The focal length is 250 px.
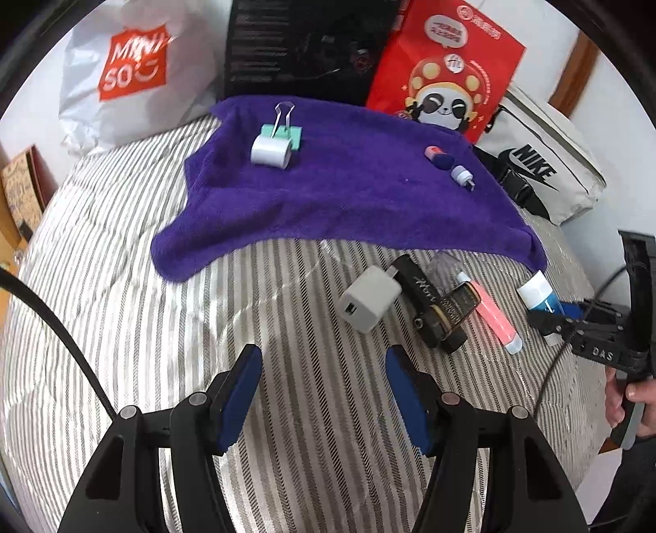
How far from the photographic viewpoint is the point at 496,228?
194 millimetres

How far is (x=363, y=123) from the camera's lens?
11.18 inches

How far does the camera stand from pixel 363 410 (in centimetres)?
13.0

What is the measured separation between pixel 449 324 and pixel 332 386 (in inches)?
3.18

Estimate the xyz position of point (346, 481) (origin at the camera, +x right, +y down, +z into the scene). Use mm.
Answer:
(12, 107, 105)

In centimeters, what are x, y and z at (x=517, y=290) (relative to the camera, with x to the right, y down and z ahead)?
(20.8, 0.7, 21.1)

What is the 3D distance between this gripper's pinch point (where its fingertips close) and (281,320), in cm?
3.5

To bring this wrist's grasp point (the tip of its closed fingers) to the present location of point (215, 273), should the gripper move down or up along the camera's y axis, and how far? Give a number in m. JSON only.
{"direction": "up", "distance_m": 0.042}

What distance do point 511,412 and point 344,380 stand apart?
0.095 meters

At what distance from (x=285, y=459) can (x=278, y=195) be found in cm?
15.3

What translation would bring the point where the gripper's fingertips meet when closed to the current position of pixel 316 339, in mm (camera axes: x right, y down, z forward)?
(-4, -2, 17)

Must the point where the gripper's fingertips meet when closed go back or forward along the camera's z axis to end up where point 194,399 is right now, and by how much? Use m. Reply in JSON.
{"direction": "back", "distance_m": 0.060}

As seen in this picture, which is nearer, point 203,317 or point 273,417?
point 273,417

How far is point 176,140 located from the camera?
23.1 centimetres

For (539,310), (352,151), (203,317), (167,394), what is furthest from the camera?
(352,151)

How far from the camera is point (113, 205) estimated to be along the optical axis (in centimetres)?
16.7

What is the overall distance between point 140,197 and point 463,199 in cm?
35.3

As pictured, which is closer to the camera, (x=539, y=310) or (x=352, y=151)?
(x=539, y=310)

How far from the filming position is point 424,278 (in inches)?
6.86

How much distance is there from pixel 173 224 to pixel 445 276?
0.681ft

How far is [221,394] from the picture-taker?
0.248ft

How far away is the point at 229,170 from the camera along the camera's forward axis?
0.177 meters

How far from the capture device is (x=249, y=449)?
0.107 metres

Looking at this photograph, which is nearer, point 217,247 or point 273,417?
point 273,417

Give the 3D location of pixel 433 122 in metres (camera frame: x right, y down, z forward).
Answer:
(0.177, -0.260, 0.315)

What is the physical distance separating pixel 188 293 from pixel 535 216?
544 millimetres

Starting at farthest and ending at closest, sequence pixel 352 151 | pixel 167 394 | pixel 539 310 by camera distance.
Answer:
pixel 352 151 → pixel 539 310 → pixel 167 394
